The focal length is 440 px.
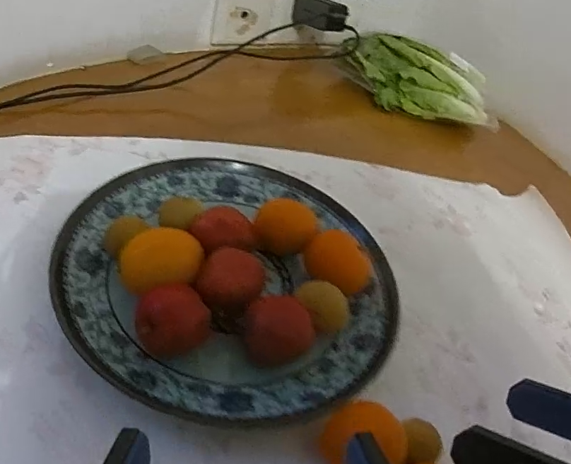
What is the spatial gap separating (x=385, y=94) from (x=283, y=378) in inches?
16.27

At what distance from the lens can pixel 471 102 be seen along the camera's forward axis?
1.673 ft

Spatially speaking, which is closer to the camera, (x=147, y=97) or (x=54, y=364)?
(x=54, y=364)

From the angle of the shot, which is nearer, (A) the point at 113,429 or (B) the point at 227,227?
(A) the point at 113,429

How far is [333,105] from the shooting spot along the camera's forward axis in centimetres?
46.9

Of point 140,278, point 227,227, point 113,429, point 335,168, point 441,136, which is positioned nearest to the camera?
point 113,429

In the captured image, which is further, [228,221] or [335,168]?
[335,168]

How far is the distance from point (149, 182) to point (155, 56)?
27.9cm

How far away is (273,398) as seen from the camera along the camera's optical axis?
0.17 m

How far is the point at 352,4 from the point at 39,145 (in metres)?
0.53

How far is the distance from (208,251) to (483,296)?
189mm

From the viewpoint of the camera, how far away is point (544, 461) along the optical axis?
0.10 meters

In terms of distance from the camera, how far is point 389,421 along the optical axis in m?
0.15

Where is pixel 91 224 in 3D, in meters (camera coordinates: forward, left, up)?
(0.213, 0.101, 0.007)

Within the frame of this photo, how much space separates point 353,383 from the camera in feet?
0.58

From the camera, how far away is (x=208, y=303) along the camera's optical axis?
185 millimetres

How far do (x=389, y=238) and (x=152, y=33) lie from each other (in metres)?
0.37

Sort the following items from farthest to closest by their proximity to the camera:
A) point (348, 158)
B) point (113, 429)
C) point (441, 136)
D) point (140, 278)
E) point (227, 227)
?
1. point (441, 136)
2. point (348, 158)
3. point (227, 227)
4. point (140, 278)
5. point (113, 429)

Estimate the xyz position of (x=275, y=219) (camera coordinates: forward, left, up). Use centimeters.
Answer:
(22.9, 0.5, 0.7)

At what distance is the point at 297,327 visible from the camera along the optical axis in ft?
0.57

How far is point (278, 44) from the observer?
22.96 inches

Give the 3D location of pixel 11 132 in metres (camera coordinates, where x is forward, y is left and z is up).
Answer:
(0.308, 0.223, 0.096)

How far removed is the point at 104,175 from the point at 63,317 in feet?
0.46
